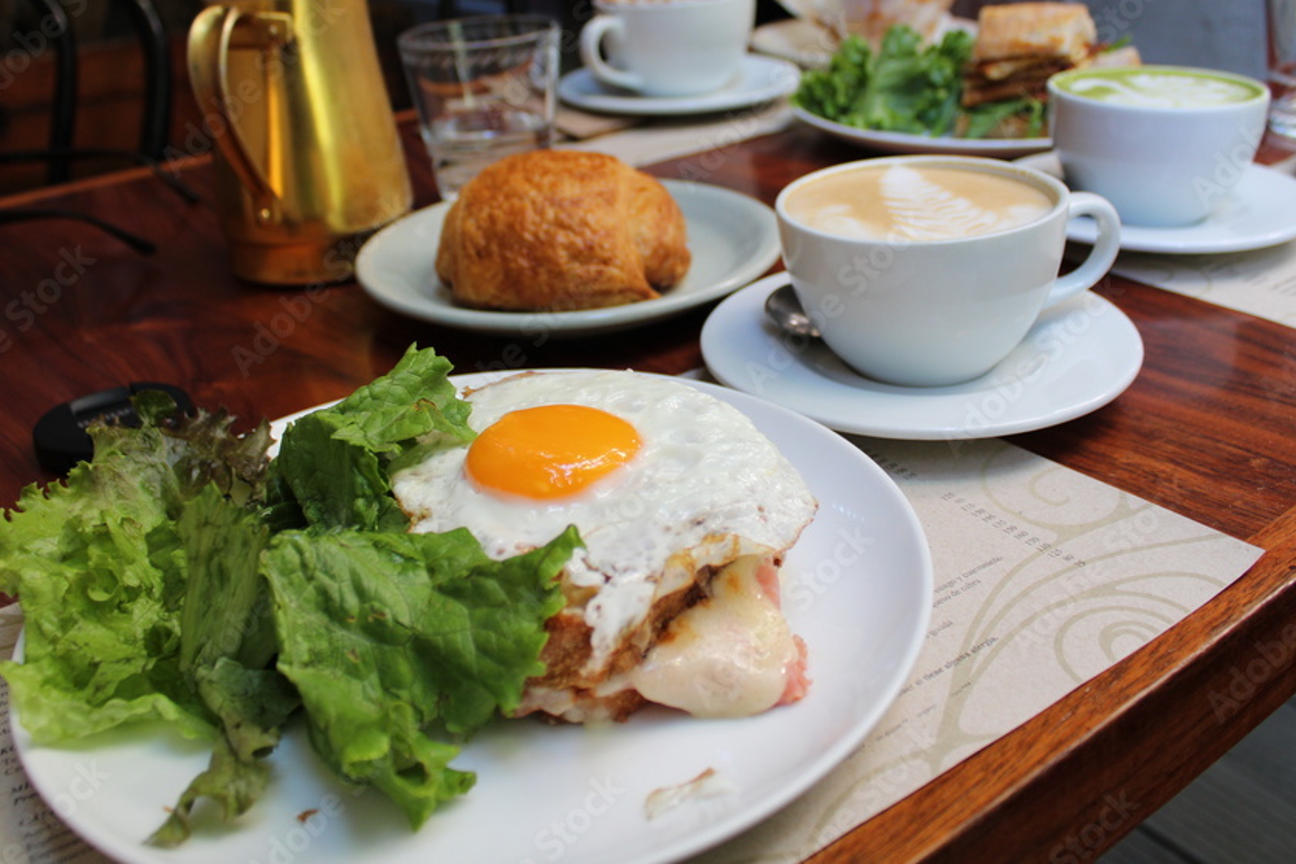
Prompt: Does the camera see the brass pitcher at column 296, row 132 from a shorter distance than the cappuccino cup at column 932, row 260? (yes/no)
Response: no

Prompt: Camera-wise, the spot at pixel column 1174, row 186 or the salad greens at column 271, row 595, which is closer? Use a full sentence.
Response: Of the spot at pixel column 1174, row 186 and the salad greens at column 271, row 595, the one in front from the camera's view is the salad greens at column 271, row 595.

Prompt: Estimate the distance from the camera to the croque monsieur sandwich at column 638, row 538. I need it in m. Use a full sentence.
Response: Measured from the camera, the croque monsieur sandwich at column 638, row 538 is 0.417 meters away.

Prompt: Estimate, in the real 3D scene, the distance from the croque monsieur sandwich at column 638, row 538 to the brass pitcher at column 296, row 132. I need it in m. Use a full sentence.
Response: The vector from the croque monsieur sandwich at column 638, row 538 to the brass pitcher at column 296, row 132 has a length of 0.331 meters.

